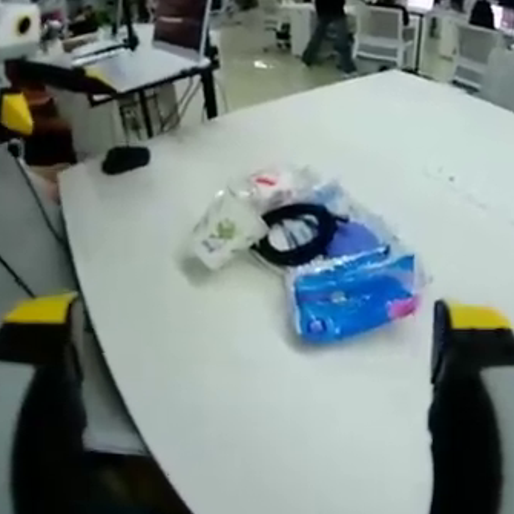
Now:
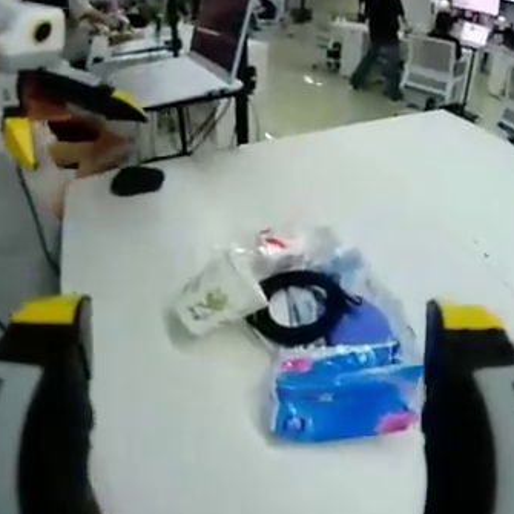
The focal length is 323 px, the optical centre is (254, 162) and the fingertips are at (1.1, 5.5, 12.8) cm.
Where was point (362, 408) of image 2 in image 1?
[372, 300]
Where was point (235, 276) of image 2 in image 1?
[239, 204]
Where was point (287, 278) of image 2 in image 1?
[280, 213]
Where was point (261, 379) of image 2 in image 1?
[275, 296]
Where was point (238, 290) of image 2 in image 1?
[244, 217]
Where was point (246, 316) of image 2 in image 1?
[251, 245]
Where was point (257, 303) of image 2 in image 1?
[260, 230]
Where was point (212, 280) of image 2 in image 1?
[219, 212]
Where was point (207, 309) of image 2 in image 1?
[220, 239]
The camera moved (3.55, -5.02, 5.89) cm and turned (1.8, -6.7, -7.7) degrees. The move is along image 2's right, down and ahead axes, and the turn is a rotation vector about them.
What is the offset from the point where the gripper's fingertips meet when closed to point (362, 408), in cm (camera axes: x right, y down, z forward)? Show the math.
Same point in image 1: (372, 300)
Lens distortion: too large to triangulate
Depth ≈ 20.5 cm
Right of the camera ≈ 9.3 cm
Down from the camera ≈ 21.1 cm
From the fingertips = (right, down, depth) − fingertips = (9.3, 21.1, 20.5) − (1.1, 5.5, 12.8) = (8.2, 15.6, 7.7) cm
Between the fingers? no
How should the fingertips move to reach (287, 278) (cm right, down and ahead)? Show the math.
Same point in image 1: (280, 213)
Lens distortion: too large to triangulate
Depth ≈ 37.4 cm
Right of the camera ≈ 4.1 cm
Down from the camera ≈ 14.1 cm
From the fingertips = (right, down, depth) − fingertips = (4.1, 14.1, 37.4) − (1.1, 5.5, 12.8) = (3.0, 8.6, 24.6) cm
Between the fingers? no
